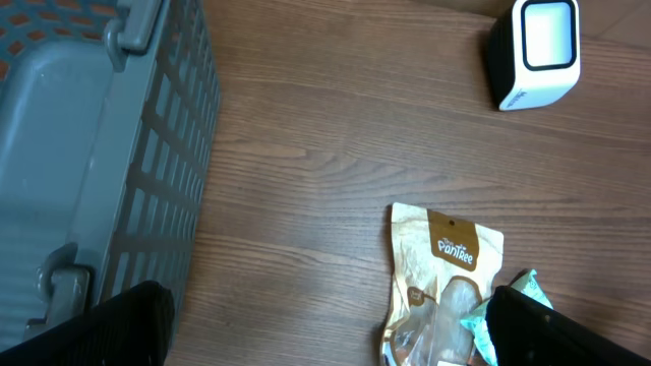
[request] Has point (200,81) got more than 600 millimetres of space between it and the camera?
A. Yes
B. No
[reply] B
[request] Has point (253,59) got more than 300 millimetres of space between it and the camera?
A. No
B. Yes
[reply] B
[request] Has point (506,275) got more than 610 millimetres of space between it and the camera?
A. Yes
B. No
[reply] B
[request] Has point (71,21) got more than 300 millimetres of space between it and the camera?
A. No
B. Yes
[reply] B
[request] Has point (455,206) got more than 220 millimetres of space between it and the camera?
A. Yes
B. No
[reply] A
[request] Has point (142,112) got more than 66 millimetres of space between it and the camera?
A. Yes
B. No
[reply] A
